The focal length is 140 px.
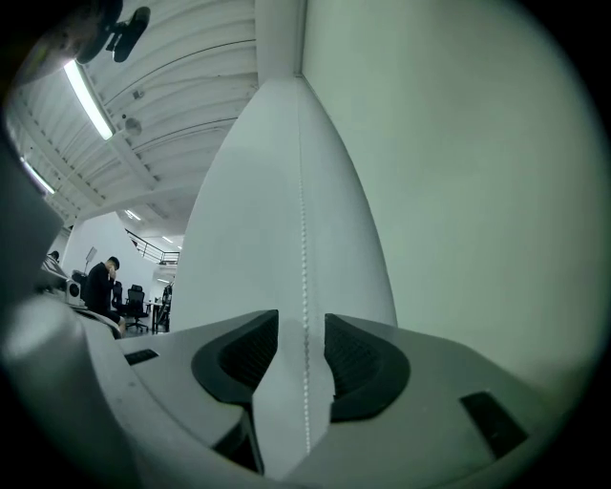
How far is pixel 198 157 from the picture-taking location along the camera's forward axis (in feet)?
4.203

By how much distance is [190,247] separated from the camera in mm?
127

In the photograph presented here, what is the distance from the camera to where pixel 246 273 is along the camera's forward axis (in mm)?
127

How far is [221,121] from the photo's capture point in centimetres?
100.1

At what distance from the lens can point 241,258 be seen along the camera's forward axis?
0.130 m

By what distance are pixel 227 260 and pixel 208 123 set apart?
64.87 inches

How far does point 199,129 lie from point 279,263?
1737 millimetres

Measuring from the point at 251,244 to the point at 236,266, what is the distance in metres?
0.025

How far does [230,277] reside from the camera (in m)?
0.124

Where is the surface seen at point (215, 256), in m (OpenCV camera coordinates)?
(-0.086, 0.013, 0.128)

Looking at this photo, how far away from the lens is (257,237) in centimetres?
13.8

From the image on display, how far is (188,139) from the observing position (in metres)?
1.066

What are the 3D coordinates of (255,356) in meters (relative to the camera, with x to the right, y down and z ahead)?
(-0.029, 0.069, 0.072)

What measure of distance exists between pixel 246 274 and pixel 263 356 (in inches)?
2.79

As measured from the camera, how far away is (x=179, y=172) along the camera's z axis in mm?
1391

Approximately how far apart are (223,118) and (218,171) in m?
1.470

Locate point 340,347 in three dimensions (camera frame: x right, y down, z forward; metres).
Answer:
(0.023, 0.064, 0.077)
